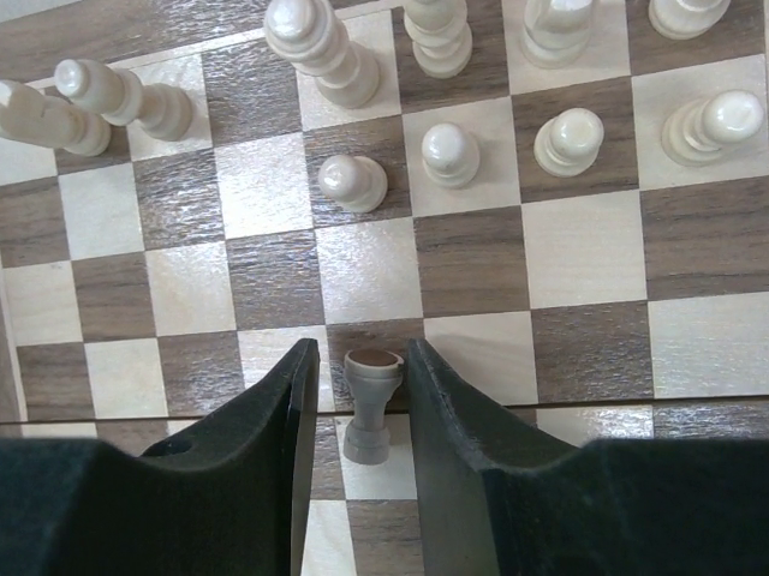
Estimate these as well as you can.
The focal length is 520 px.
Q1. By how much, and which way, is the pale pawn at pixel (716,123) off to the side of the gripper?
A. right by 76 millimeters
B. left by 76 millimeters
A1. A

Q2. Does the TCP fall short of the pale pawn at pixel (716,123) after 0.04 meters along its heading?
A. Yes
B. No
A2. B

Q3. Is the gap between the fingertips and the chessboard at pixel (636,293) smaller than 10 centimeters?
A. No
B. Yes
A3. B

